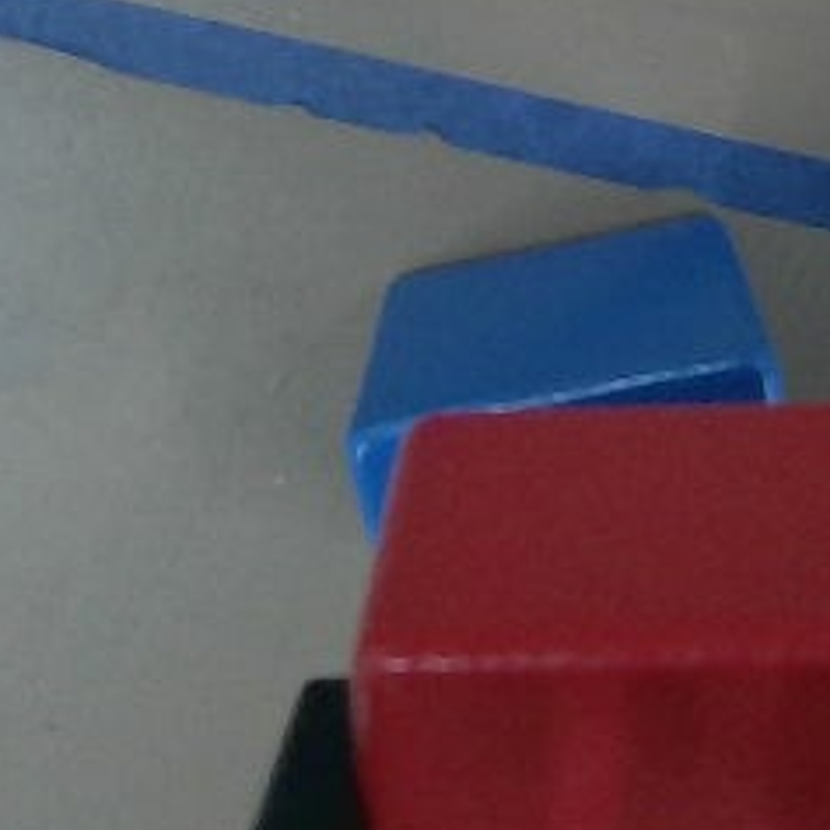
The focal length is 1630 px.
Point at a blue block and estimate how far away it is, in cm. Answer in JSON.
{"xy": [614, 316], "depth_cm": 19.8}
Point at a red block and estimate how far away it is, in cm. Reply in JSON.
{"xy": [677, 681], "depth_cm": 12.7}
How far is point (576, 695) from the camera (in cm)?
12.7
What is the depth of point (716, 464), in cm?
15.8
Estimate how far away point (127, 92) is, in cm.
22.1
